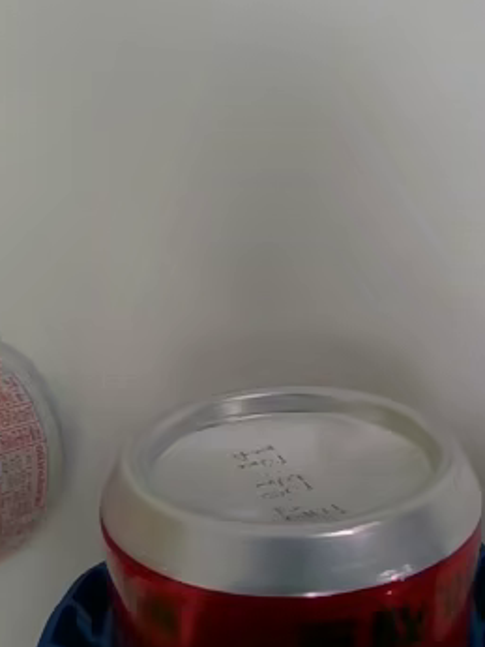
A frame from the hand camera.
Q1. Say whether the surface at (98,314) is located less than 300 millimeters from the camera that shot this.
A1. yes

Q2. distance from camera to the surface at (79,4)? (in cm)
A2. Somewhere near 16.6 centimeters.

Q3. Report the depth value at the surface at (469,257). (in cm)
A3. 14.0 centimeters or so.

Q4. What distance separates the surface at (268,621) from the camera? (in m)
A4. The camera is 0.093 meters from the surface at (268,621).

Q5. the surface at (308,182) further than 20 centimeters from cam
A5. no

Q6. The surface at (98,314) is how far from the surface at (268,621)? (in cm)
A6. Best guess: 9.2 centimeters.

